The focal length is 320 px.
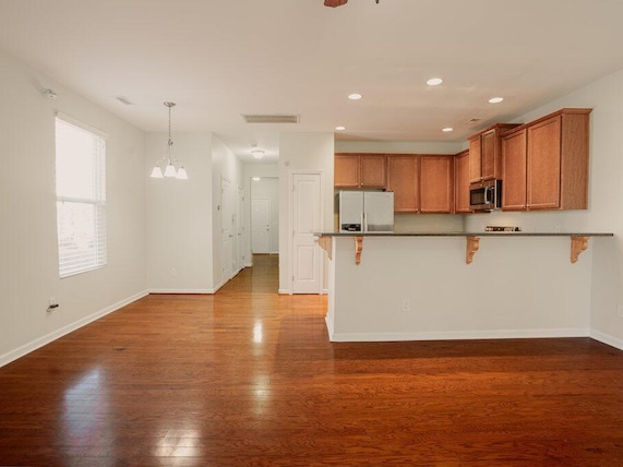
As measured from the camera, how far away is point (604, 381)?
2.56 m

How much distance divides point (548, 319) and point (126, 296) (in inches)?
216

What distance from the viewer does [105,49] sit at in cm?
276

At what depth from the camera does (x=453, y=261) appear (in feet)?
11.2

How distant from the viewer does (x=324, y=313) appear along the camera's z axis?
4418 mm

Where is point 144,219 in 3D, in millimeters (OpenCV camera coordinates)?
(-2802, -230, 5383)

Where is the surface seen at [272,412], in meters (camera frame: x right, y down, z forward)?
(-0.26, 1.17, 2.10)

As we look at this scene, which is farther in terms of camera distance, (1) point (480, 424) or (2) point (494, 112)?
(2) point (494, 112)

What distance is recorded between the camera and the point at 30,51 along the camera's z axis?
2815 millimetres

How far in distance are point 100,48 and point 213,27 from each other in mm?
1088

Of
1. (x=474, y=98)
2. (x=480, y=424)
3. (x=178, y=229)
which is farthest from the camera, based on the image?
(x=178, y=229)

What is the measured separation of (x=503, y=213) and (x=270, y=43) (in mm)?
4397

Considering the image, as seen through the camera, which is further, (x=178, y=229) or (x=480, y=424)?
(x=178, y=229)

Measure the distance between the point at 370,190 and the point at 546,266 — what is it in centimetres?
316

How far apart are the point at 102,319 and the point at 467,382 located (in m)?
4.20

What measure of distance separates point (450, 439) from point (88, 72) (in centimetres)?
431

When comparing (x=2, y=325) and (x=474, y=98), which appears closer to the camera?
(x=2, y=325)

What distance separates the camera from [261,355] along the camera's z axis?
300cm

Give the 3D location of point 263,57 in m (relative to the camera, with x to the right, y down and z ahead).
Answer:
(-0.43, -1.59, 2.91)

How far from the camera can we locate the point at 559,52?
287cm

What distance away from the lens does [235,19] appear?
7.74 feet

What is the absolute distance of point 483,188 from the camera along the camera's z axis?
15.9 ft

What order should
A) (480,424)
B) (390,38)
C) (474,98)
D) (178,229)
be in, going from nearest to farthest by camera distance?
(480,424) → (390,38) → (474,98) → (178,229)
